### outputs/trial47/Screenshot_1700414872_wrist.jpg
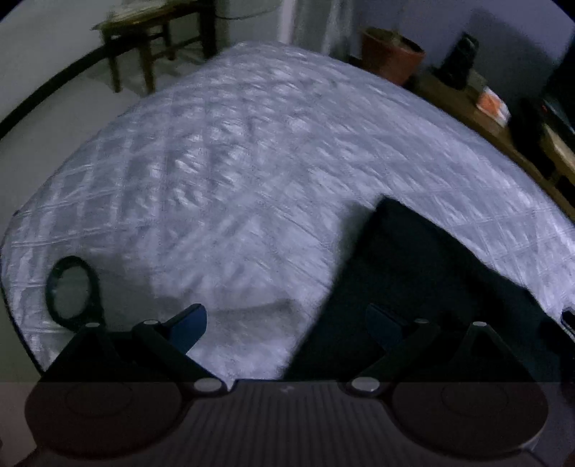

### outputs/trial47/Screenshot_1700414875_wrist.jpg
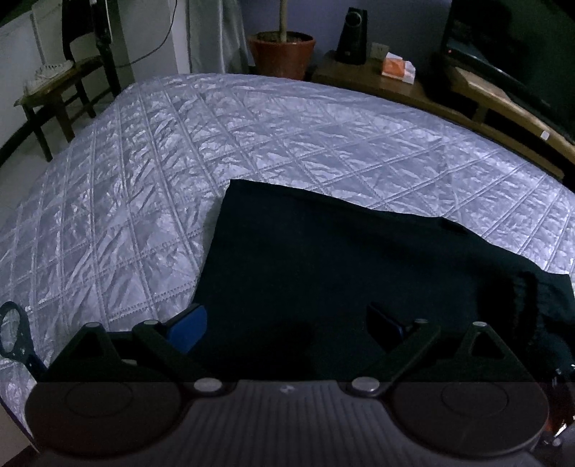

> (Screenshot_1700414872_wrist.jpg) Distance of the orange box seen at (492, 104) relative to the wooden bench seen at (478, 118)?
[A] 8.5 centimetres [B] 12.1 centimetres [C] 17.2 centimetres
B
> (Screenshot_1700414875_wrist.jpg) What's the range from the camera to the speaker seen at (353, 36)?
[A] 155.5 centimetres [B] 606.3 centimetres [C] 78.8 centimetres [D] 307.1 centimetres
C
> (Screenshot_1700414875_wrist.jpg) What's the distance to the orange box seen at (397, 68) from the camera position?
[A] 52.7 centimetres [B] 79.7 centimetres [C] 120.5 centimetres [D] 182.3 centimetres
B
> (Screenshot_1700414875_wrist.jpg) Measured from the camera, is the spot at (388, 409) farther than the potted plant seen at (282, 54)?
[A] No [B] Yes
A
